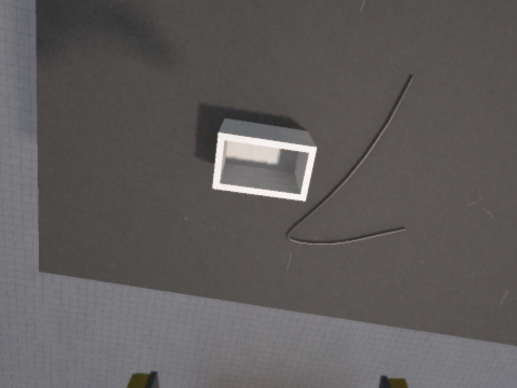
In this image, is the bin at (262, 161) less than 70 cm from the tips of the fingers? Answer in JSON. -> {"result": true}
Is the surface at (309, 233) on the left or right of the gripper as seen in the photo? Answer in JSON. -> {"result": "right"}
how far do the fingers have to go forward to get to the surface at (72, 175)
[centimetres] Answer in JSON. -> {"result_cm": 34.9}
